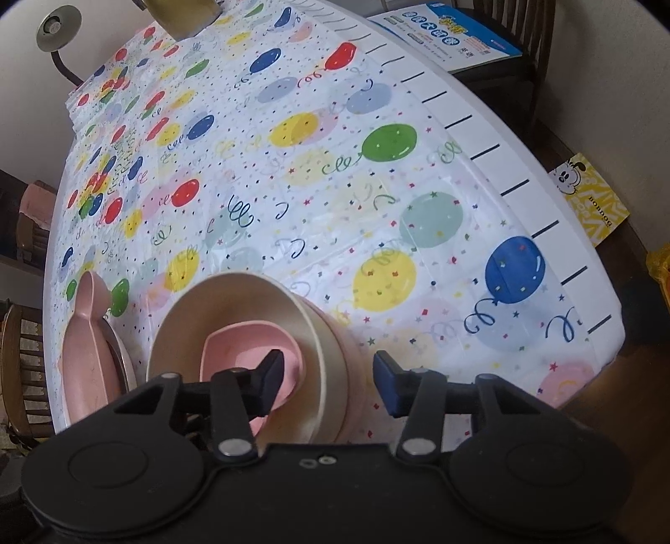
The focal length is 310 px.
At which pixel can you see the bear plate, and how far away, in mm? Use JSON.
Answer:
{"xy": [87, 359], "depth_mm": 294}

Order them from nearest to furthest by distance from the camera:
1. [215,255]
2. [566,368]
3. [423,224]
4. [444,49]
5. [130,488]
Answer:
[130,488] < [566,368] < [423,224] < [215,255] < [444,49]

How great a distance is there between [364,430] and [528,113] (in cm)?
101.7

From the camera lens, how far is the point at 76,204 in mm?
486

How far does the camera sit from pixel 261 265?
256 millimetres

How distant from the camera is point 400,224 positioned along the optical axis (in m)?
0.220

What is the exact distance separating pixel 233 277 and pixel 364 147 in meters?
0.170

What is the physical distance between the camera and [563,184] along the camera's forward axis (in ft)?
2.404

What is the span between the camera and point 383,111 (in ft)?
0.821

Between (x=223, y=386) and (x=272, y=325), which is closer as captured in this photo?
(x=223, y=386)

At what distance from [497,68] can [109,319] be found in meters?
0.942

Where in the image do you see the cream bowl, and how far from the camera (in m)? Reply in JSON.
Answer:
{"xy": [235, 309], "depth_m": 0.166}

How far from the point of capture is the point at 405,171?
0.750 feet

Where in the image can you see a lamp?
(55, 29)

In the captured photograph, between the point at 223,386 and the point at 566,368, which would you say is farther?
the point at 566,368

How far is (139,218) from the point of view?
35.0 centimetres

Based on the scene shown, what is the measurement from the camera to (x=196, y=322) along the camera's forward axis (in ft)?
0.530

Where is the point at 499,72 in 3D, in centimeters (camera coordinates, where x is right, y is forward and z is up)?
(42.8, 55.8, 53.1)

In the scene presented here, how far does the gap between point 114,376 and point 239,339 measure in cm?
17.1

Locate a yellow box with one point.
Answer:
(591, 196)

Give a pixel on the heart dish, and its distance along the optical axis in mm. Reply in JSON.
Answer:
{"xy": [247, 342], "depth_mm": 169}

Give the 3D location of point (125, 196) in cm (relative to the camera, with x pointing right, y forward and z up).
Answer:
(-30.8, 38.8, 13.5)
